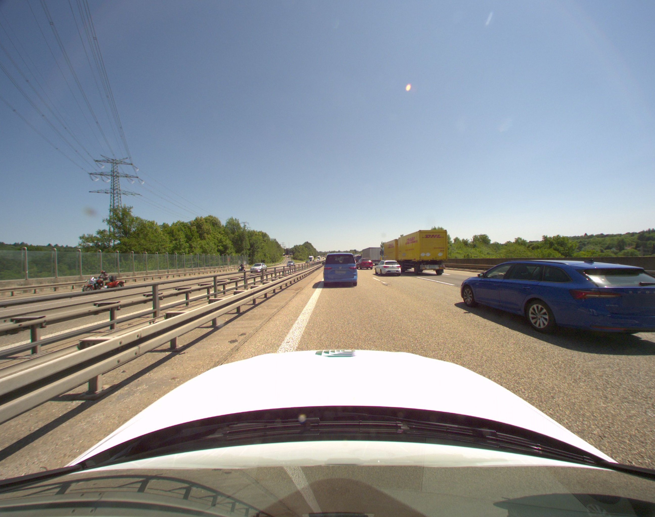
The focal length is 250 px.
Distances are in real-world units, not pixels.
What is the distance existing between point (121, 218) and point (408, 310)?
6836 cm

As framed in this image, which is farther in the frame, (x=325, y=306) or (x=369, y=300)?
(x=369, y=300)

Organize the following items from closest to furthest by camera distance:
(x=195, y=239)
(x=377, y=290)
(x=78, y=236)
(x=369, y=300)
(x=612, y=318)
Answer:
1. (x=612, y=318)
2. (x=369, y=300)
3. (x=377, y=290)
4. (x=78, y=236)
5. (x=195, y=239)

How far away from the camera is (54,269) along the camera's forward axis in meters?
21.1

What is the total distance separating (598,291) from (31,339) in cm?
1119

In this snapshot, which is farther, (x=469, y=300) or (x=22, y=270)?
(x=22, y=270)

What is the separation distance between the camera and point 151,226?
57098 mm

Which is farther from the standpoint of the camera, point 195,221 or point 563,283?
point 195,221

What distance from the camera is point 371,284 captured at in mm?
14065

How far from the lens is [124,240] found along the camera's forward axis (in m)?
51.7

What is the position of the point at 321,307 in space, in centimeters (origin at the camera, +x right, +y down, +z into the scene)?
(-33, 158, 770)

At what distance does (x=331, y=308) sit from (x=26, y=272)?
26663 mm

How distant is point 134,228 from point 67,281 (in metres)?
41.3

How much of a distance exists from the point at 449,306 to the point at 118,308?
8.65 m

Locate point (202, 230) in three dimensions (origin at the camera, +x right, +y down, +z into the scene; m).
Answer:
(-36.38, -7.25, 69.00)

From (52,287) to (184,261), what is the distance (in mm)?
19609

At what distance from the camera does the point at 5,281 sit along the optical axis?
702 inches

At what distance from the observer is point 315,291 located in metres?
11.5

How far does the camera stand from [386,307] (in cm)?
752

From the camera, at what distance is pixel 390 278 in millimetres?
18609

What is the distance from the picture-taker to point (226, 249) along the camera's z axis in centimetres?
6429

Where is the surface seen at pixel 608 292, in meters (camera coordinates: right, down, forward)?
(4.47, 0.56, 3.96)

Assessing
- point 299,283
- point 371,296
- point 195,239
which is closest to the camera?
point 371,296
